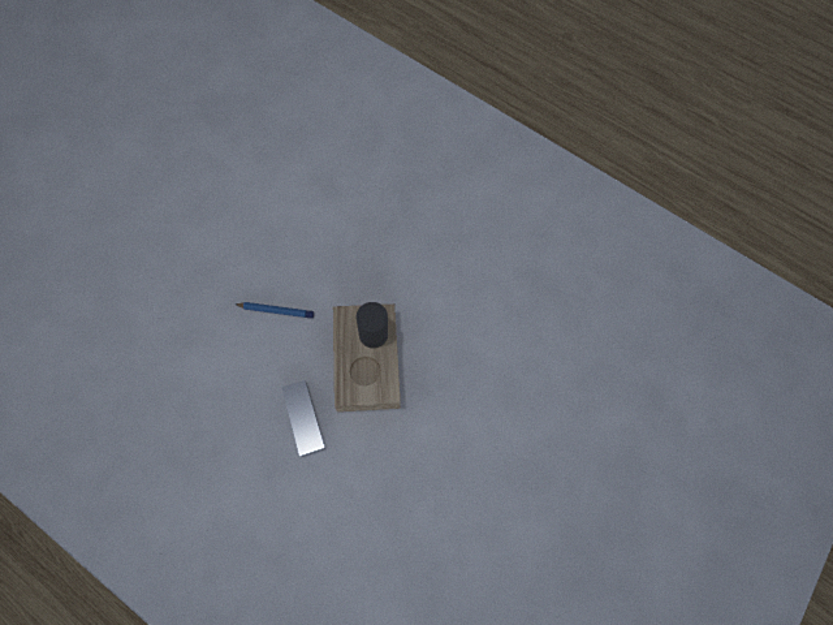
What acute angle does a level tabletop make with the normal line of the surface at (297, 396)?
approx. 90°
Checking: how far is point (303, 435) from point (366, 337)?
approx. 12.3cm
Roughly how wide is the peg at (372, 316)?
approx. 3.2cm
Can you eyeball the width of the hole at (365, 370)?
approx. 3.2cm
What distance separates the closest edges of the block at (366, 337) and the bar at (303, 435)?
approx. 2.3cm
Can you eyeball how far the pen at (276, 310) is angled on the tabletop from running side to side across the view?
approx. 7°
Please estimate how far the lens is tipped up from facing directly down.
approx. 21°
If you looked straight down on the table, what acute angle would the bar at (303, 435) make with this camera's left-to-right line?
approx. 71°
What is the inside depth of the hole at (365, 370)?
approx. 0.8cm
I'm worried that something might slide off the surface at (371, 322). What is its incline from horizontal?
approx. 0°
